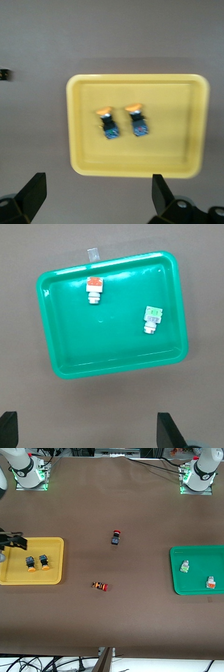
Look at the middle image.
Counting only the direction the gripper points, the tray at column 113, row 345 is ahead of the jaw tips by 16.9in.
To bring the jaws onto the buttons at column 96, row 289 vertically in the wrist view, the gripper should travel 4.6in up.
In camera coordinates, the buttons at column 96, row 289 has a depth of 21.5in.
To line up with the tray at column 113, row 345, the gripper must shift right.
